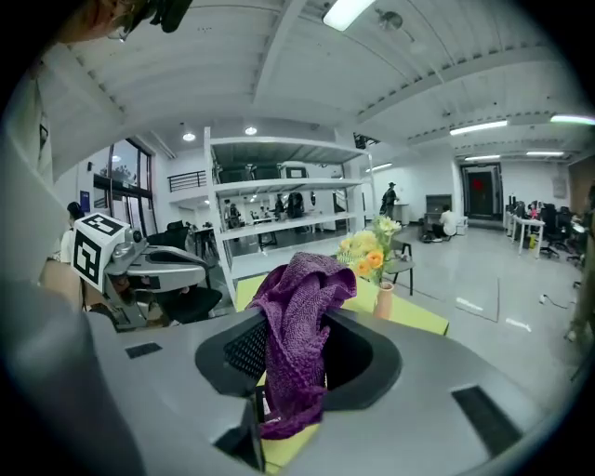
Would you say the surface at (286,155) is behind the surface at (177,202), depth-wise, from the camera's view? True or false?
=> false
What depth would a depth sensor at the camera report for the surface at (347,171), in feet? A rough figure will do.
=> 7 feet
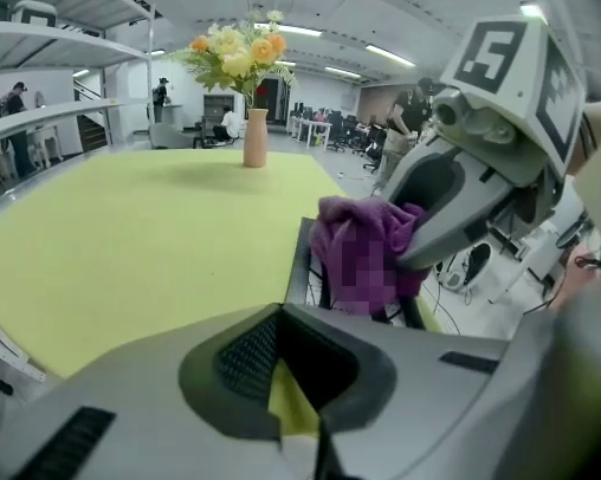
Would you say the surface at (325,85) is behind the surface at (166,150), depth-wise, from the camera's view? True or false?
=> true
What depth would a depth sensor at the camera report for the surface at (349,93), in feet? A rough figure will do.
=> 15 feet
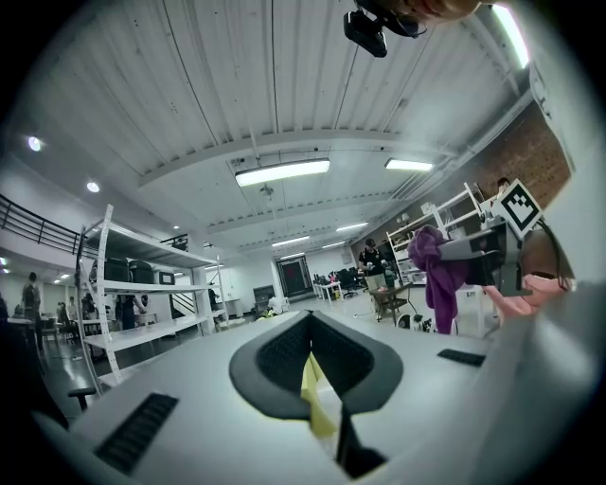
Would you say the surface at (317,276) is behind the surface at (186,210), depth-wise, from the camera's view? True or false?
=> true
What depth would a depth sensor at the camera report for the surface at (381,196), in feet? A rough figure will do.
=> 12 feet
